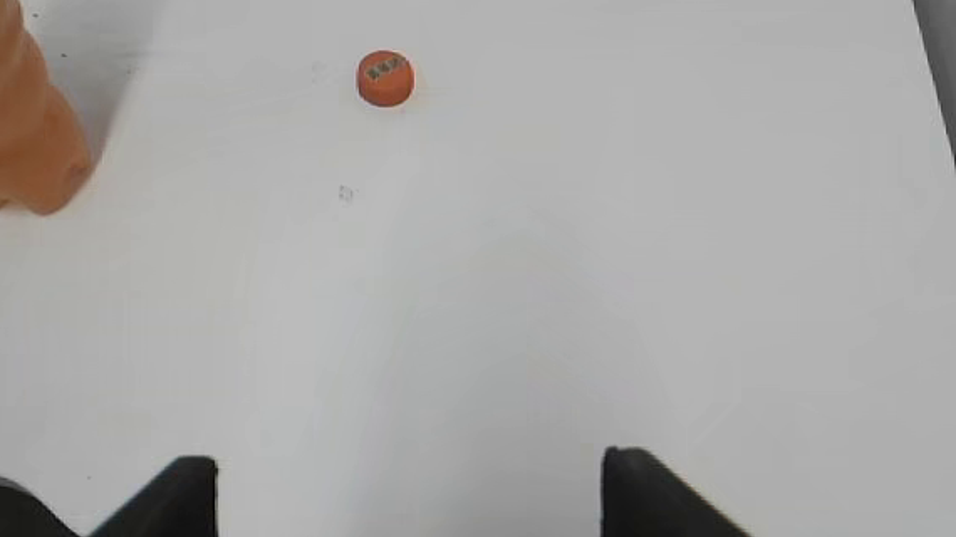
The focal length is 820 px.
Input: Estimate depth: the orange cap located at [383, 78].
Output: 0.44 m
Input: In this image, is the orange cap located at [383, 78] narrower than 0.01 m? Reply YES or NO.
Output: NO
